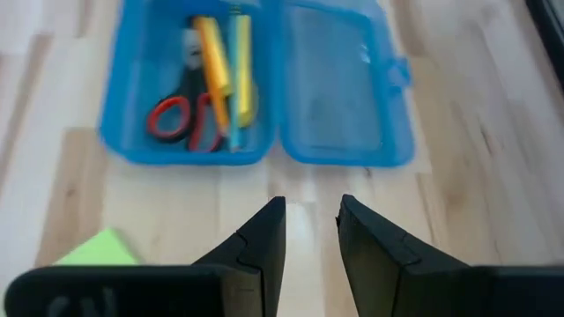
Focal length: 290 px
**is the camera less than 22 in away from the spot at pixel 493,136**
Yes.

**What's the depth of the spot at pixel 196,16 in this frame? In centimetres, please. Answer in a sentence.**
In camera coordinates, the spot at pixel 196,16 has a depth of 30.3 cm.

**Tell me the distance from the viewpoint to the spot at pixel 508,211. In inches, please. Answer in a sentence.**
From the viewpoint of this photo, the spot at pixel 508,211 is 11.8 in away.

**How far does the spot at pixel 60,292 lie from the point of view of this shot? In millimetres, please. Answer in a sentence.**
The camera is separated from the spot at pixel 60,292 by 36 mm.

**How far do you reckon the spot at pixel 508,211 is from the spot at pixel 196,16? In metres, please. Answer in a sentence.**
The Euclidean distance from the spot at pixel 508,211 to the spot at pixel 196,16 measures 0.390 m.

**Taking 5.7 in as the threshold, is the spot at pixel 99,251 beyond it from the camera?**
Yes.

